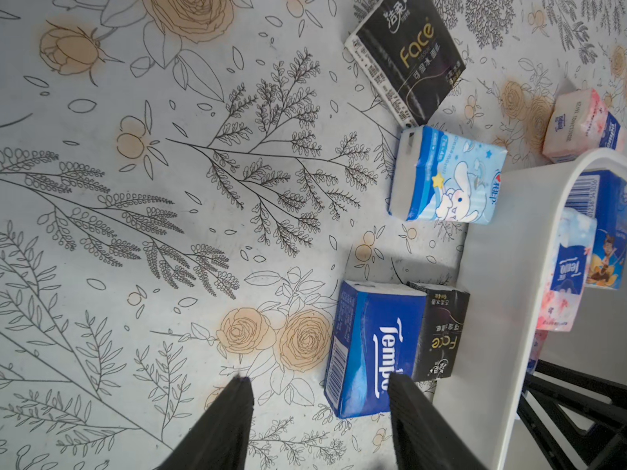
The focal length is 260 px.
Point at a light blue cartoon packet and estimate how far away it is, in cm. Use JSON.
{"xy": [448, 169], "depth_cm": 16.1}
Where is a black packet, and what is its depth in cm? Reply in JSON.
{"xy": [401, 44], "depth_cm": 14.2}
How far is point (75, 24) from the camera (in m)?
0.11
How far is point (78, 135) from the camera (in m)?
0.11
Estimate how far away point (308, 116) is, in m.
0.15
